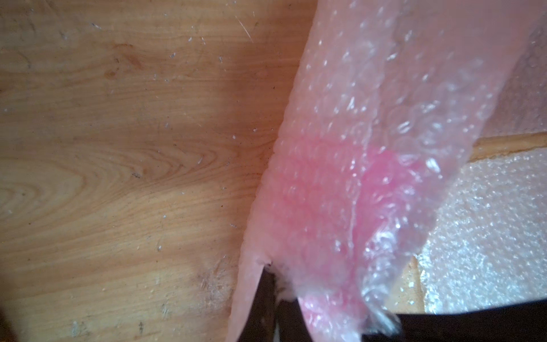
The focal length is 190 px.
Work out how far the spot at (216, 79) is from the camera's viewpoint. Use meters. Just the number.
0.156
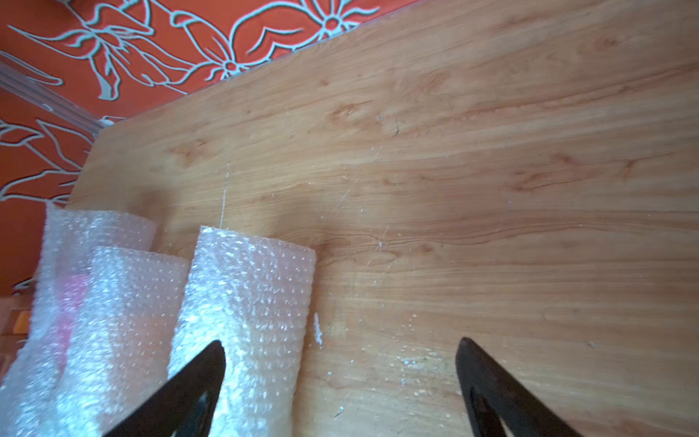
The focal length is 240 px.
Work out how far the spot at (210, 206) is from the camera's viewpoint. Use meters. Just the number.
0.388
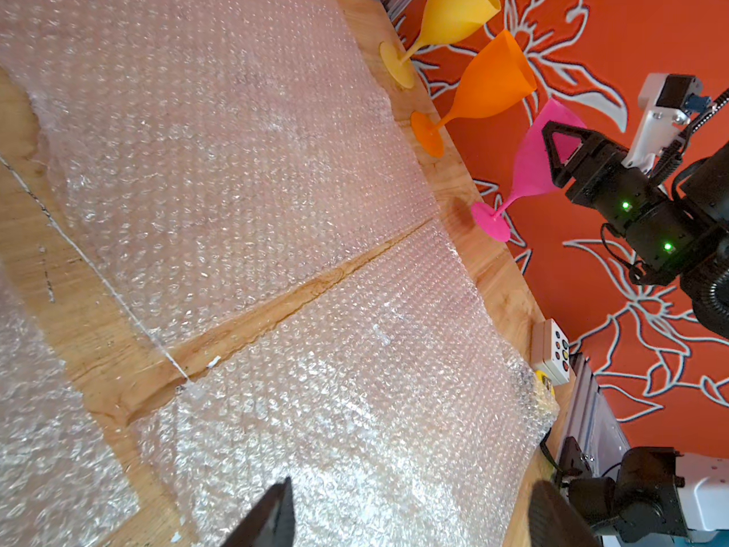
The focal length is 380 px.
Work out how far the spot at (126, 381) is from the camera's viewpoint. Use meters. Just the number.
0.238
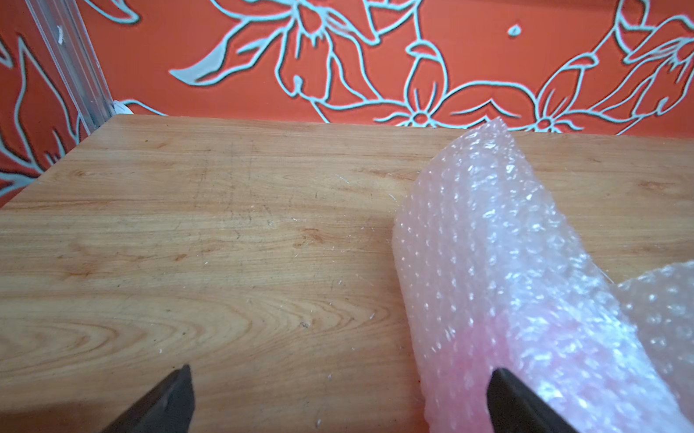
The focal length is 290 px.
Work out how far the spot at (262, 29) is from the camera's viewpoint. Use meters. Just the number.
0.400
